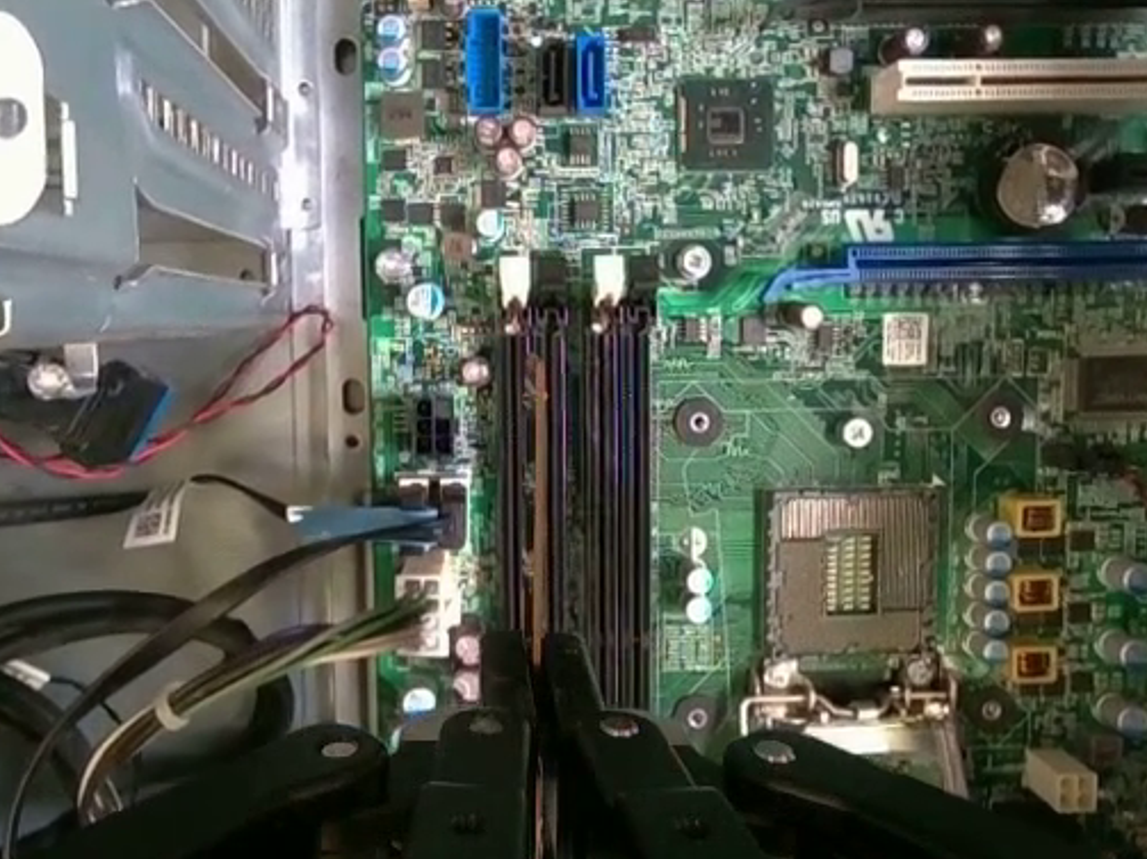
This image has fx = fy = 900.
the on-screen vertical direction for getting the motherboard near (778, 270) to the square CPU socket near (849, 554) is down
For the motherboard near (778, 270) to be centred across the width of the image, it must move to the left.
